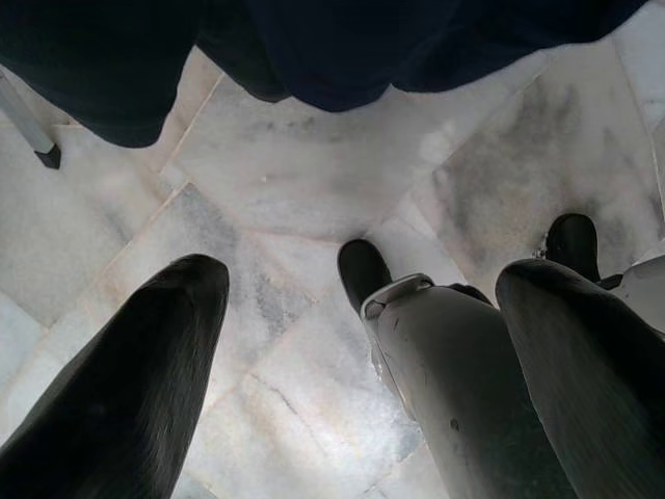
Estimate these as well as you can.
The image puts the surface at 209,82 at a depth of 582 millimeters.
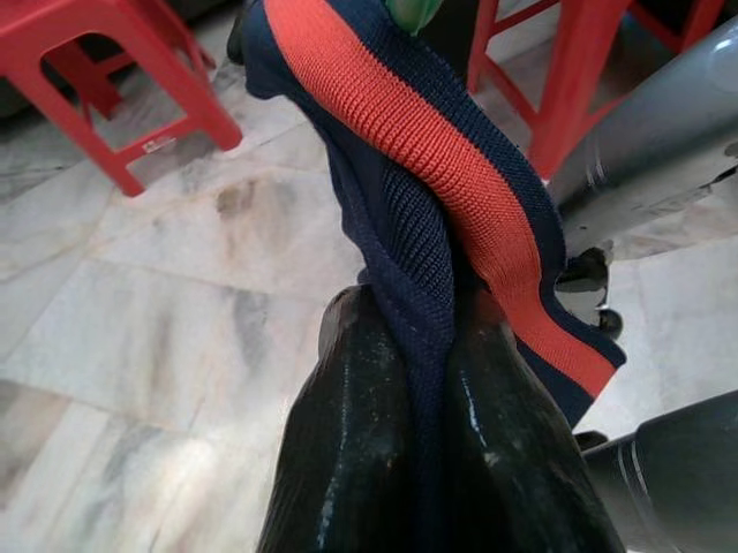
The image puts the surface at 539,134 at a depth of 915 millimeters.
